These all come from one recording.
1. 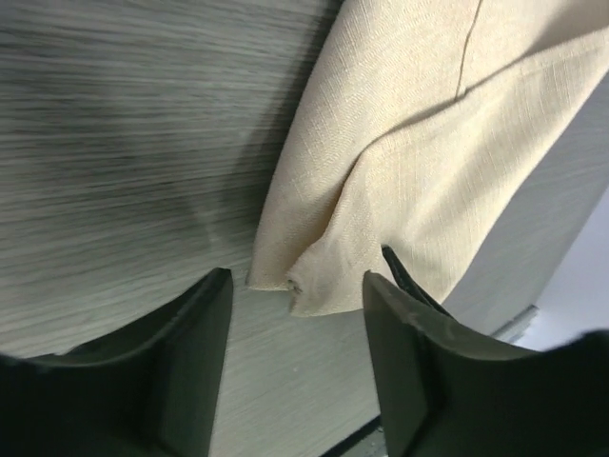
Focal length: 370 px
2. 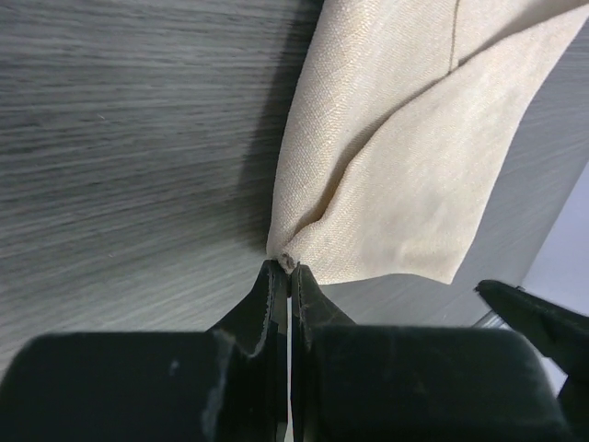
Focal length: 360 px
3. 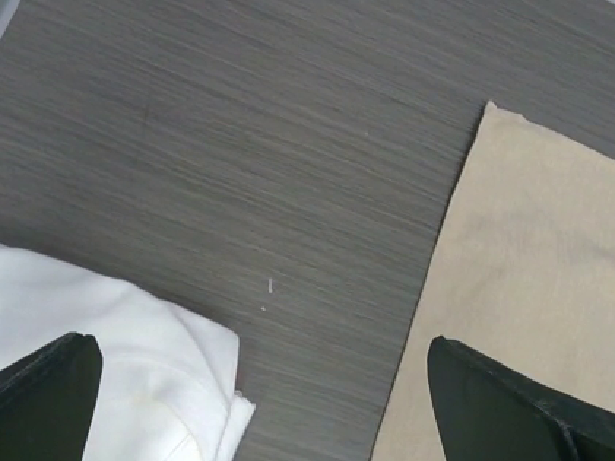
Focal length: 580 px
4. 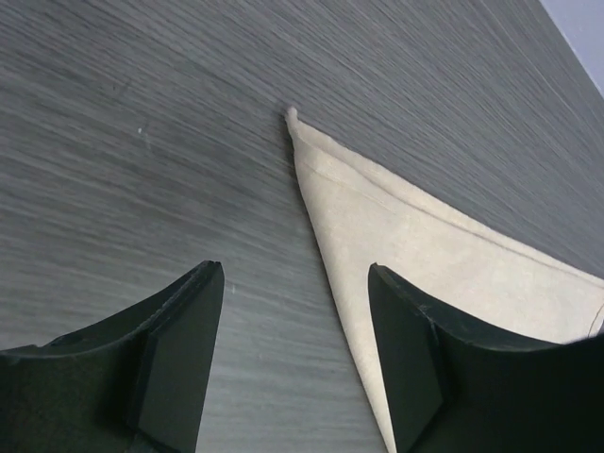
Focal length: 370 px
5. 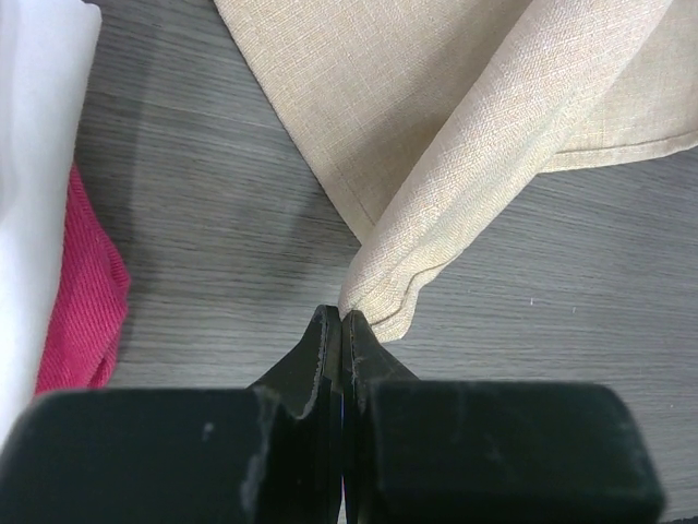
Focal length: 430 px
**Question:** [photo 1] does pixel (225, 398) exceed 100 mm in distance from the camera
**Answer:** Yes

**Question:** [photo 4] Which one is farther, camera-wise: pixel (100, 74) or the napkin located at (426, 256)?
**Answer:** napkin located at (426, 256)

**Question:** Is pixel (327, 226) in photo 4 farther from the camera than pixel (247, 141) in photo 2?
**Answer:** Yes

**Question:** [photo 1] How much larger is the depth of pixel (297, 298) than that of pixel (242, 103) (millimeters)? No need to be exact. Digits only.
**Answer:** 49

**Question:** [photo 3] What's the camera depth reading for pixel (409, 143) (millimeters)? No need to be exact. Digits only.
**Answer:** 475

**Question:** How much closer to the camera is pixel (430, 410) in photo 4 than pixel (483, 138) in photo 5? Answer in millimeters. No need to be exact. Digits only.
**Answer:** 65

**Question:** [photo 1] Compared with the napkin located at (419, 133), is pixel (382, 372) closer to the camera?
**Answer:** Yes

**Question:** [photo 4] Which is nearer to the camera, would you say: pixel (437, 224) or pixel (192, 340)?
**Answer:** pixel (192, 340)

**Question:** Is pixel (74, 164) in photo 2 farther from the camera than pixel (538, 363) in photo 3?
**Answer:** No

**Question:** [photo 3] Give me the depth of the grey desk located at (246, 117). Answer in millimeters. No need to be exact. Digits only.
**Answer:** 444

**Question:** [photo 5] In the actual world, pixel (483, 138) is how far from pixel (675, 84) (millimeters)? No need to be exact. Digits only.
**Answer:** 169

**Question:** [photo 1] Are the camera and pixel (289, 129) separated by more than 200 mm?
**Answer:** No

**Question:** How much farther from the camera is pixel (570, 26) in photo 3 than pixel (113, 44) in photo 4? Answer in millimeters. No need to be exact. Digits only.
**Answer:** 396

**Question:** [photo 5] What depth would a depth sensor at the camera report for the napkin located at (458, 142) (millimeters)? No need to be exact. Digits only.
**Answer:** 148

